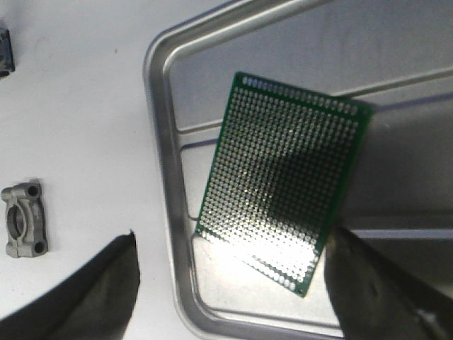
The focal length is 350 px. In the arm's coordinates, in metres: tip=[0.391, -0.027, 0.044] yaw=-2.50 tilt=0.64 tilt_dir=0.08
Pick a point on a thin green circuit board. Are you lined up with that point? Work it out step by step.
Thin green circuit board: pixel (288, 144)
Spot straight below the gripper: (277, 234)
Error right in the picture ≈ 0.006 m
Error up in the picture ≈ 0.038 m
Picture right, in the arm's axes = (cos(yaw), sin(yaw)) = (cos(-2.50), sin(-2.50)) = (-0.801, -0.598)
Picture up, in the arm's axes = (-sin(yaw), cos(yaw)) = (0.598, -0.801)
Move = error right × picture right + error up × picture up = 0.006 × (-0.801, -0.598) + 0.038 × (0.598, -0.801) = (0.018, -0.034) m
Target = tip + move = (0.391, -0.027) + (0.018, -0.034) = (0.409, -0.061) m
Length of the move = √(0.018² + (-0.034)²) = 0.038 m
Lined up (within 0.02 m)? 0.038 ≥ 0.02, so no
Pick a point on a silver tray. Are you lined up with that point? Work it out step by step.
Silver tray: pixel (383, 53)
Spot straight below the gripper: (277, 234)
Error right in the picture ≈ 0.041 m
Error up in the picture ≈ 0.068 m
Picture right, in the arm's axes = (cos(yaw), sin(yaw)) = (cos(-2.50), sin(-2.50)) = (-0.801, -0.598)
Picture up, in the arm's axes = (-sin(yaw), cos(yaw)) = (0.598, -0.801)
Move = error right × picture right + error up × picture up = 0.041 × (-0.801, -0.598) + 0.068 × (0.598, -0.801) = (0.008, -0.079) m
Target = tip + move = (0.391, -0.027) + (0.008, -0.079) = (0.399, -0.106) m
Length of the move = √(0.008² + (-0.079)²) = 0.079 m
Lined up (within 0.02 m)? 0.079 ≥ 0.02, so no
